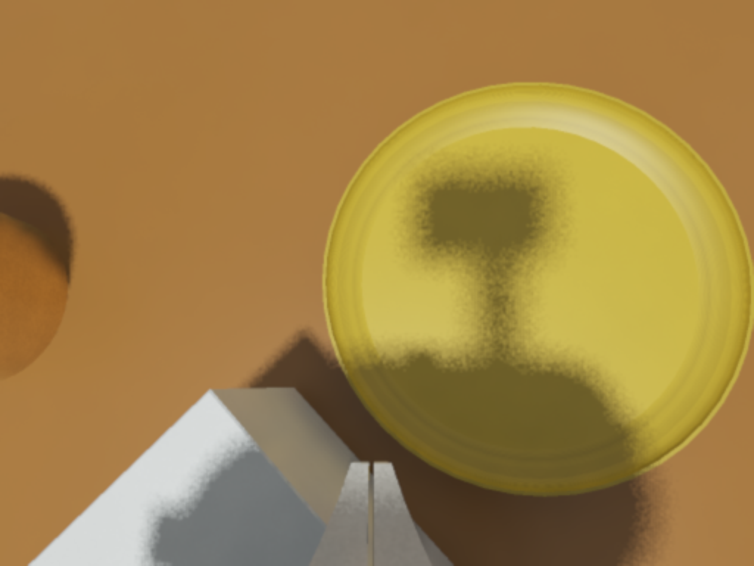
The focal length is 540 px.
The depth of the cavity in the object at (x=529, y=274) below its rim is 9 mm.
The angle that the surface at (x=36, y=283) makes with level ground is 89°.
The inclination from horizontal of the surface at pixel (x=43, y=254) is 89°.
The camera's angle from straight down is 12°.
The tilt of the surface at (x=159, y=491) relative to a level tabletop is 0°.
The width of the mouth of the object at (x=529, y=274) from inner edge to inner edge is 136 mm.
